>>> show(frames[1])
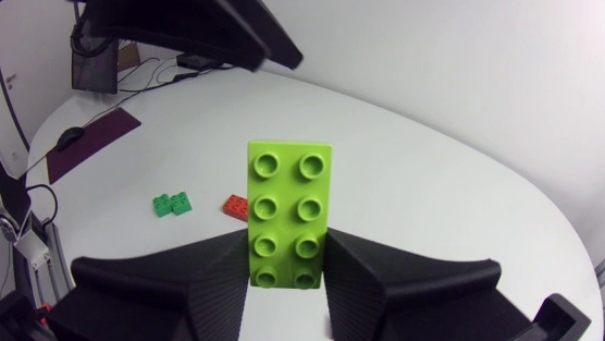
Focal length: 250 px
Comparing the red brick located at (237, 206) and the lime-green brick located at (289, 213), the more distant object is the red brick.
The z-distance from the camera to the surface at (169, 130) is 0.594 meters.
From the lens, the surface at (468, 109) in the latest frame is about 0.565 meters away.
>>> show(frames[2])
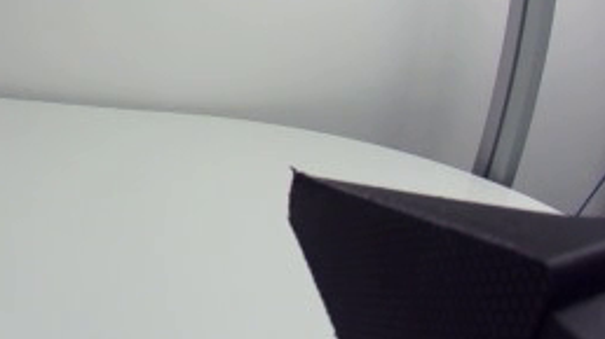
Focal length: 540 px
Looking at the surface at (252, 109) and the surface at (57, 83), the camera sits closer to the surface at (57, 83).
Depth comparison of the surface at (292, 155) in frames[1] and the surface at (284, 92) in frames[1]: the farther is the surface at (284, 92) in frames[1].
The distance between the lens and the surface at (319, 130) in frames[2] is 0.897 meters.
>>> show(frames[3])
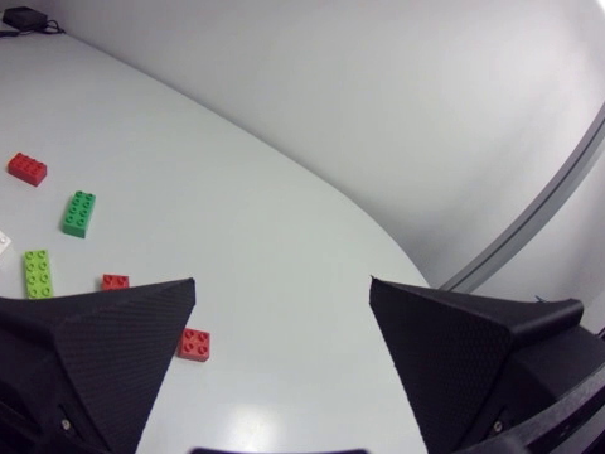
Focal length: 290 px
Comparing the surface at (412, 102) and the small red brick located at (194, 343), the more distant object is the surface at (412, 102).
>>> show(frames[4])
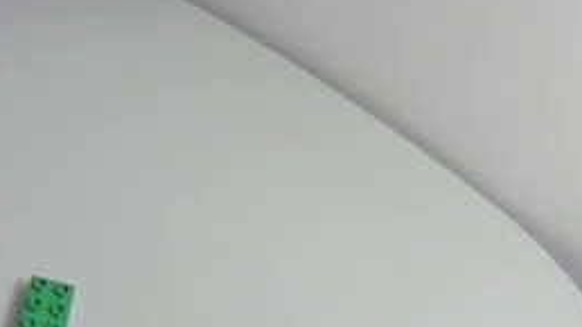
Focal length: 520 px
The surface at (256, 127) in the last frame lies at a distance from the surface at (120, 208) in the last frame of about 0.214 meters.
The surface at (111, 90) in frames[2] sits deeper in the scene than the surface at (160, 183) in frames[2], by 0.202 meters.
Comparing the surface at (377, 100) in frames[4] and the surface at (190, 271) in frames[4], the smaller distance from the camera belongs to the surface at (190, 271) in frames[4].
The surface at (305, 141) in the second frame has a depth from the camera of 0.767 meters.
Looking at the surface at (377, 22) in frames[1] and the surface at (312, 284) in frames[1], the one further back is the surface at (377, 22) in frames[1].
